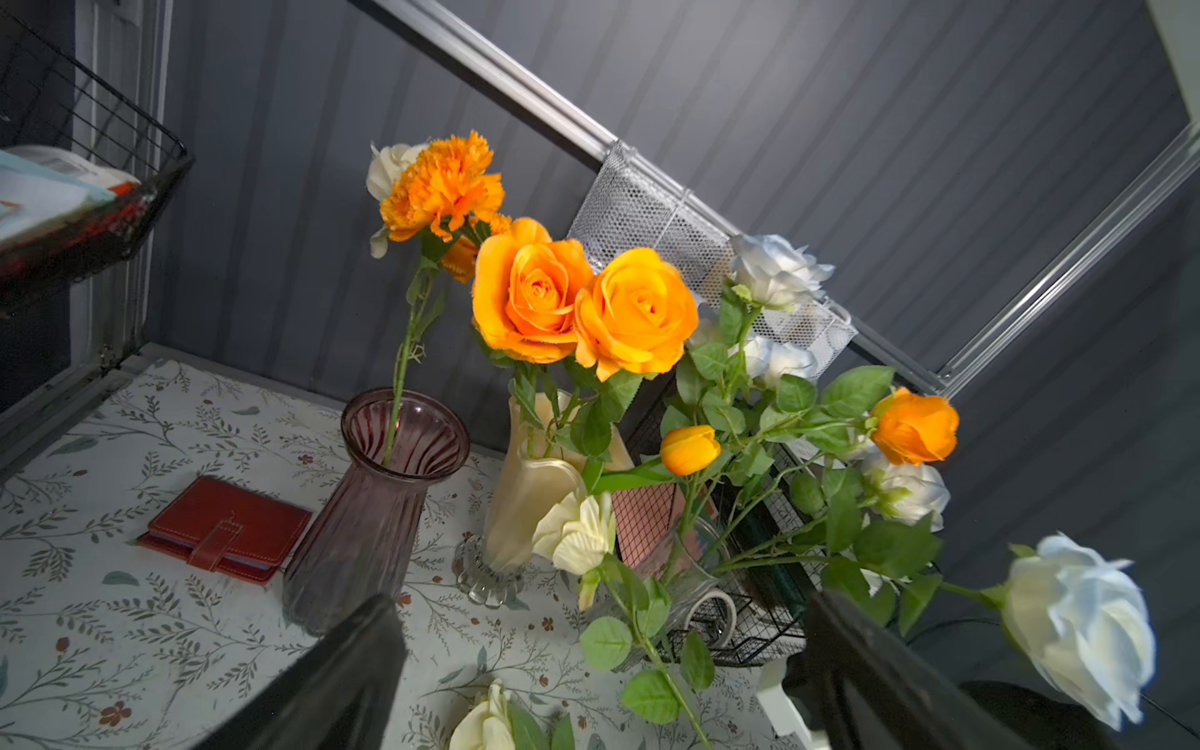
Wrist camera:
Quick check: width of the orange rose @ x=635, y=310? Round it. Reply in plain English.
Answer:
The real-world width of the orange rose @ x=635, y=310 is close to 0.07 m.
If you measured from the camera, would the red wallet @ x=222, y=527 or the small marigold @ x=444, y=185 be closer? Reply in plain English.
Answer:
Out of the red wallet @ x=222, y=527 and the small marigold @ x=444, y=185, closest to the camera is the small marigold.
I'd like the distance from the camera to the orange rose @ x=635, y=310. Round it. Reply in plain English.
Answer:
Judging by eye, the orange rose @ x=635, y=310 is 0.23 m from the camera.
